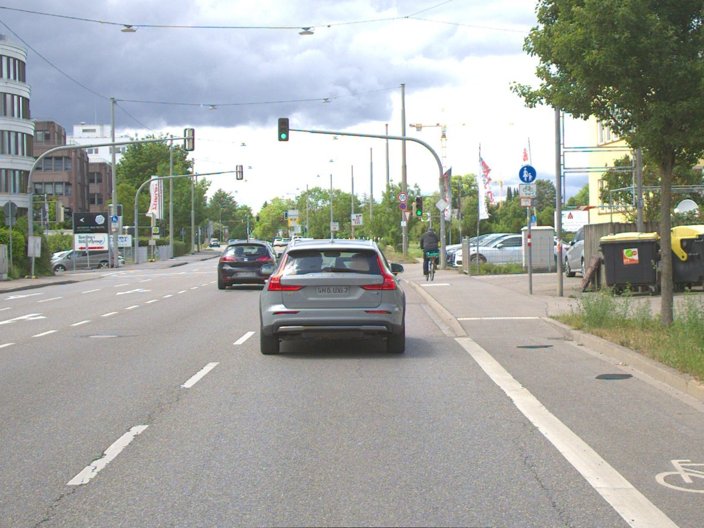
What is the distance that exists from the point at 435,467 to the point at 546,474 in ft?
2.39

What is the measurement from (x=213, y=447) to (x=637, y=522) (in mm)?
3717

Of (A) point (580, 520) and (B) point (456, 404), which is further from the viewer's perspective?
(B) point (456, 404)

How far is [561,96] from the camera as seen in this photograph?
2241 centimetres

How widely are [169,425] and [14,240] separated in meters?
52.0

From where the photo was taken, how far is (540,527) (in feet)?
25.5

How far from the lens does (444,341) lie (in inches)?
852

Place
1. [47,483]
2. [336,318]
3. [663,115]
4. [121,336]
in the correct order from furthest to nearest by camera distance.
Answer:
[121,336] > [663,115] > [336,318] > [47,483]

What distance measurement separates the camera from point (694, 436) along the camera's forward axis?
11.4 m

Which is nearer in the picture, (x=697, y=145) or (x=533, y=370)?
(x=533, y=370)

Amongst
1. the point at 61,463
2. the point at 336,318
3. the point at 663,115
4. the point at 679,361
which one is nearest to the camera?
the point at 61,463

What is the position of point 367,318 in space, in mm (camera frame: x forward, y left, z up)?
(17908, -183, -649)

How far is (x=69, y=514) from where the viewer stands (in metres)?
8.03

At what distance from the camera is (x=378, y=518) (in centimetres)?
797

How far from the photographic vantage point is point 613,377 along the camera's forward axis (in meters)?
16.0

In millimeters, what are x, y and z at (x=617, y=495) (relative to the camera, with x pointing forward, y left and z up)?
(8754, -1542, -1336)

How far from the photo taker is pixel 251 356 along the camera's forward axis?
61.8ft

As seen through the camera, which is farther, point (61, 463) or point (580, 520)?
point (61, 463)

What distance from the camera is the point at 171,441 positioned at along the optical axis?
35.9ft

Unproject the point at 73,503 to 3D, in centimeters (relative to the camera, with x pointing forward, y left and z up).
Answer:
(839, 155, -132)

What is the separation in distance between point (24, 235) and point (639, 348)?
4698cm

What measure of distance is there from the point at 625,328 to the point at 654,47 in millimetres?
3901

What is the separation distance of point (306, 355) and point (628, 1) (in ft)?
21.2
